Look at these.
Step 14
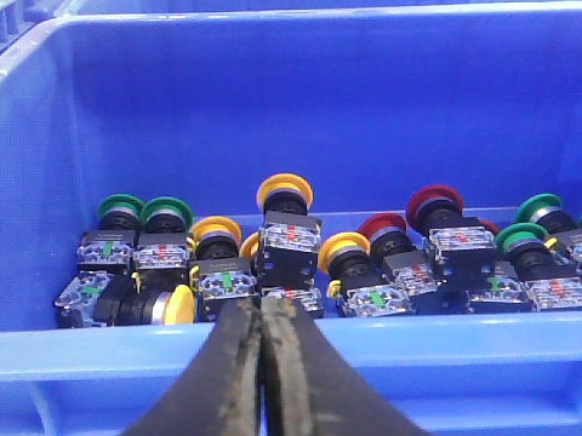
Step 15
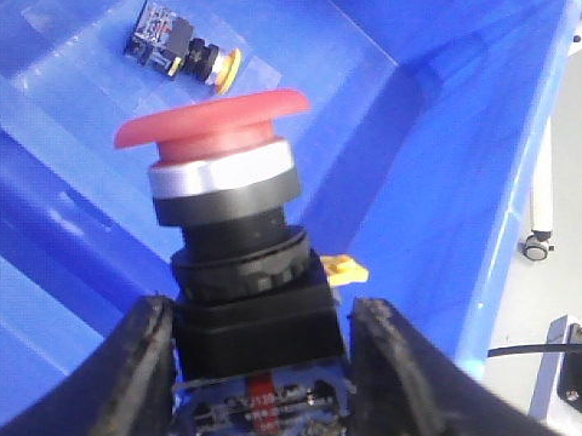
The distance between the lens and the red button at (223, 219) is 11 cm.
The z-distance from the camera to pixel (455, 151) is 43 cm.
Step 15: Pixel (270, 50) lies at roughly 52 cm from the camera.
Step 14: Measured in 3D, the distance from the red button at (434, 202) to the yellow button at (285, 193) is 10 cm.
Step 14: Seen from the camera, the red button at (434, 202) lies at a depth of 40 cm.
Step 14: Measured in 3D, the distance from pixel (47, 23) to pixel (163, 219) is 15 cm.
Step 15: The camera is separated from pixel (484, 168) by 37 cm.
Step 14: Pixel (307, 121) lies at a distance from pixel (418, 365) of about 32 cm.
